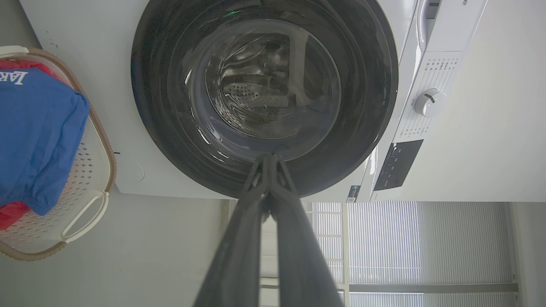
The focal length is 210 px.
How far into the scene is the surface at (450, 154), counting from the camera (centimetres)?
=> 53.1 centimetres
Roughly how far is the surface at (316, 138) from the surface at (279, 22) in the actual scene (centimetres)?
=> 24.7 centimetres
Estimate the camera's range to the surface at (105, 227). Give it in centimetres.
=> 61.5 centimetres
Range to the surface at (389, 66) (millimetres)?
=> 354 millimetres
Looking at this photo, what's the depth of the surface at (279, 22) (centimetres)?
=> 37.5 centimetres
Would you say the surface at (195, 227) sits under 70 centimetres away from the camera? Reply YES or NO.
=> NO
